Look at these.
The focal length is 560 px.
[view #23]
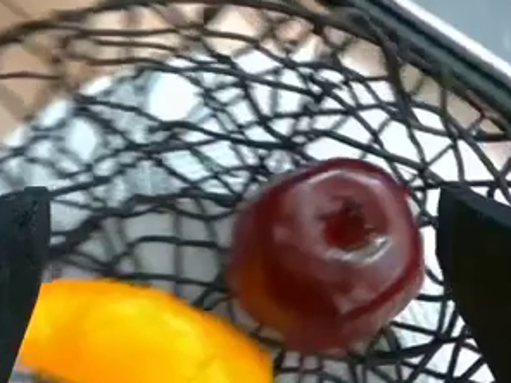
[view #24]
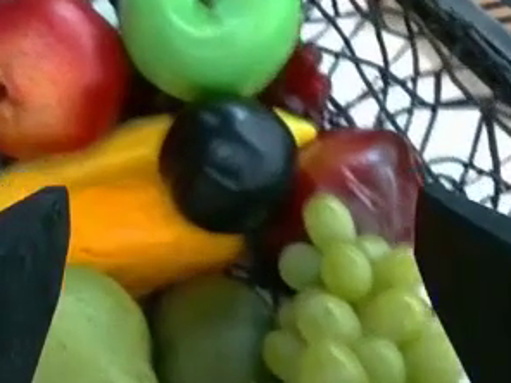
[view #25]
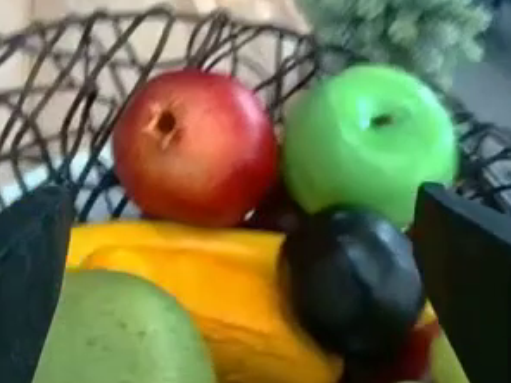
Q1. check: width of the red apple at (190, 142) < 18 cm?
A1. Yes

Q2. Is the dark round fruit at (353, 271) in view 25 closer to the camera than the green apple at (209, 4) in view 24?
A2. Yes

